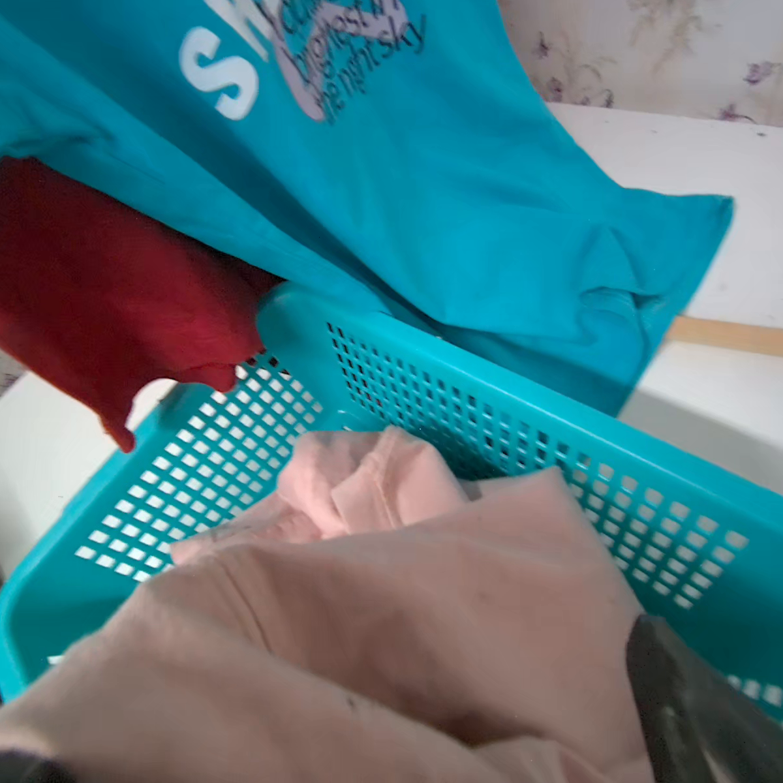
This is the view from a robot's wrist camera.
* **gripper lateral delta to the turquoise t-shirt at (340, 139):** left by 3.7 centimetres
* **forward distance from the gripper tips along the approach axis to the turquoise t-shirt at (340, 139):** 22.3 centimetres
